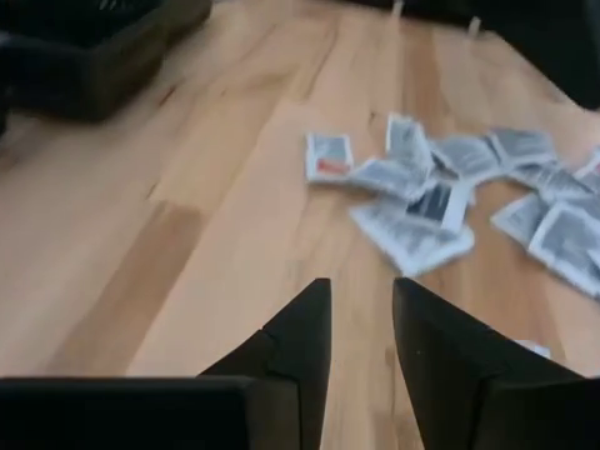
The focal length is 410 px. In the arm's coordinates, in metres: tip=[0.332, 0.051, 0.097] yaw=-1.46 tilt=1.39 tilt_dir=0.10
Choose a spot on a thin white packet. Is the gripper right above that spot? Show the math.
Thin white packet: at (523, 148)
Going straight down, the gripper lands at: (345, 430)
Gap right in the picture ≈ 0.133 m
Gap up in the picture ≈ 0.197 m
Picture right, in the arm's axes = (cos(yaw), sin(yaw)) = (cos(-1.46), sin(-1.46)) = (0.111, -0.994)
Picture up, in the arm's axes = (-sin(yaw), cos(yaw)) = (0.994, 0.111)
Move = gap right · picture right + gap up · picture up = 0.133 · (0.111, -0.994) + 0.197 · (0.994, 0.111) = (0.211, -0.110) m
Goal = tip + move = (0.332, 0.051) + (0.211, -0.110) = (0.543, -0.059) m
Distance to move = √(0.211² + (-0.110)²) = 0.238 m
Lined up (within 0.02 m)? 0.238 ≥ 0.02, so no
